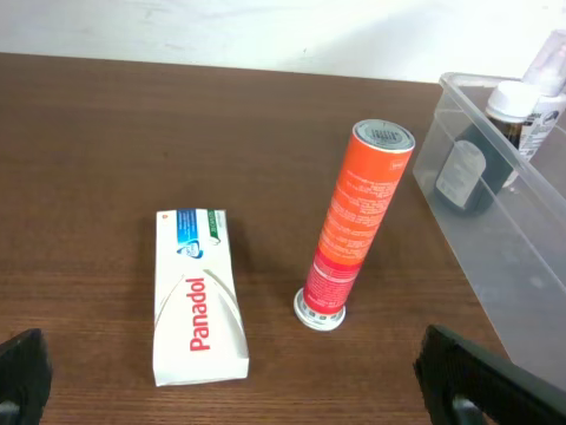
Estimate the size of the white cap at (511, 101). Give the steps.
Physical size ≈ 3.5 cm
Edges: (504, 121), (520, 81)
Size in pixels = √((520 − 504)² + (121 − 81)²) = 43 px
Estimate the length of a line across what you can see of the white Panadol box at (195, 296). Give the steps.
Physical size ≈ 4.7 cm
Edges: (156, 298), (235, 294)
Size in pixels = √((235 − 156)² + (298 − 294)²) = 79 px
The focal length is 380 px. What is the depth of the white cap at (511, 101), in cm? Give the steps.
Depth = focal length × physical size ÷ size in pixels = 380 × 3.5 ÷ 43 = 30.9 cm
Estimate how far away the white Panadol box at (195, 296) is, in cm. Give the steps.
Depth = focal length × physical size ÷ size in pixels = 380 × 4.7 ÷ 79 = 22.6 cm
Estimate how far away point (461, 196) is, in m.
0.313
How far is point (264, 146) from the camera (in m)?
0.412
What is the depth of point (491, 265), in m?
0.273
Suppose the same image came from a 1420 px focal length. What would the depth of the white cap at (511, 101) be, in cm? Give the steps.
Depth = focal length × physical size ÷ size in pixels = 1420 × 3.5 ÷ 43 = 115.6 cm
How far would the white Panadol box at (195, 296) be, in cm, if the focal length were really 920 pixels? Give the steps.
Depth = focal length × physical size ÷ size in pixels = 920 × 4.7 ÷ 79 = 54.7 cm
